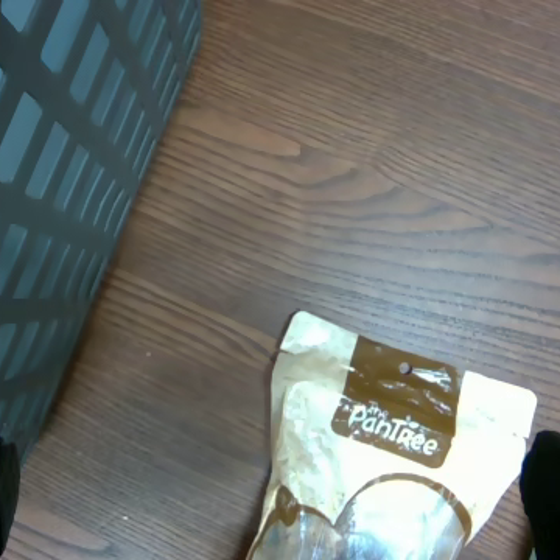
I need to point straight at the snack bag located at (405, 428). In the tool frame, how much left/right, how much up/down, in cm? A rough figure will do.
right: 9 cm, down: 14 cm

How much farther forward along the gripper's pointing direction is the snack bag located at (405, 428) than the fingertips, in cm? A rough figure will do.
16 cm

